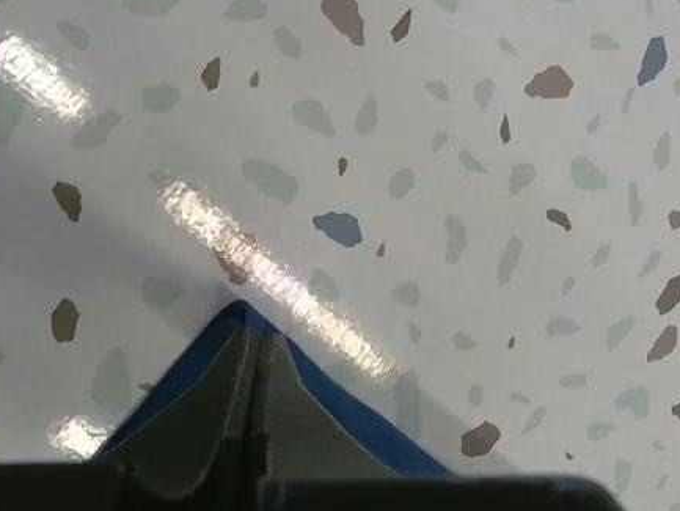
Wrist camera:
1. Using depth, how far is point x=536, y=356 from point x=264, y=200?
A. 20.3cm
B. 30.7cm
C. 13.5cm
D. 8.9cm
C
2. Compute the depth of point x=372, y=156 in camera coordinates.
A. 21.9cm
B. 8.5cm
C. 35.3cm
D. 13.6cm
A
3. Guess how far point x=536, y=356 is from the lens.
A. 67.6cm
B. 16.3cm
C. 42.1cm
D. 26.2cm
D
4. Estimate the distance from the camera to point x=556, y=118.
A. 14.6cm
B. 8.6cm
C. 24.8cm
D. 5.1cm
C
5. Give me the direct distance from point x=556, y=118 to point x=426, y=216.
A. 4.0cm
B. 6.8cm
B
6. How far from point x=614, y=129 is point x=366, y=167?
A. 4.5cm
B. 7.1cm
C. 11.4cm
D. 2.8cm
C
